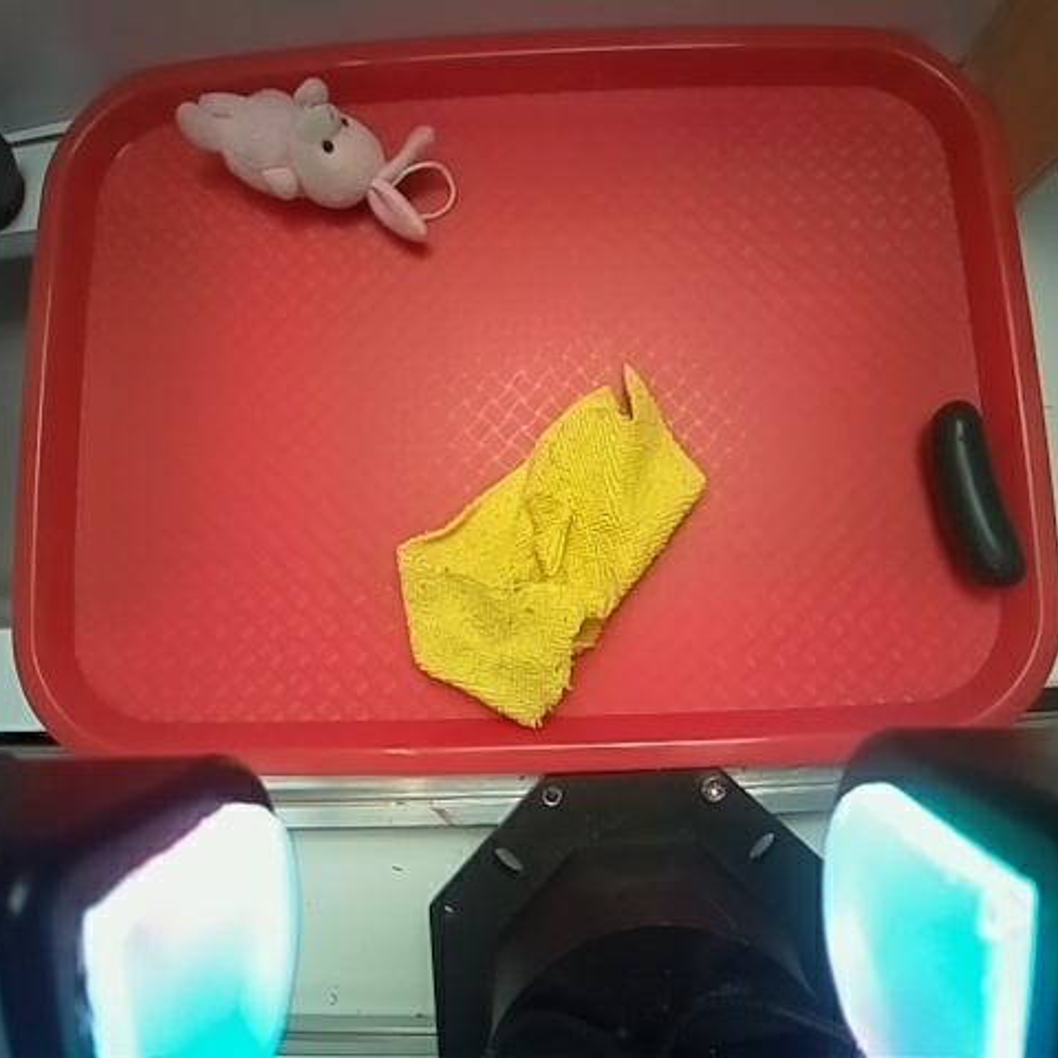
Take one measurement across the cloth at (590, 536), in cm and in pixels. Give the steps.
Actual size ≈ 13.1 cm
Edges: (425, 672), (689, 455)
Apparent size = sqrt((689 - 425)^2 + (672 - 455)^2) = 342 px
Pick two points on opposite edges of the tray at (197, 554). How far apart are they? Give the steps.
Actual size ≈ 40.7 cm
Edges: (26, 417), (1037, 389)
Apparent size = sqrt((1037 - 26)^2 + (417 - 389)^2) = 1011 px
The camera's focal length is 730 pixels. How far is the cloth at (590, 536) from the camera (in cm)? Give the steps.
Depth = focal length * actual size / apparent size = 730 * 13.1 / 342 = 28.0 cm
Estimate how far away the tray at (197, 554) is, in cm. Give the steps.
Depth = focal length * actual size / apparent size = 730 * 40.7 / 1011 = 29.4 cm
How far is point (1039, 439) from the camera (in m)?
0.275
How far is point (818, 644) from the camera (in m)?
0.282
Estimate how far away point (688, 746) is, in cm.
26.7
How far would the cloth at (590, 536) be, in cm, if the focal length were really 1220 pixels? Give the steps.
Depth = focal length * actual size / apparent size = 1220 * 13.1 / 342 = 46.7 cm
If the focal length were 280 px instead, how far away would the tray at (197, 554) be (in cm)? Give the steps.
Depth = focal length * actual size / apparent size = 280 * 40.7 / 1011 = 11.3 cm
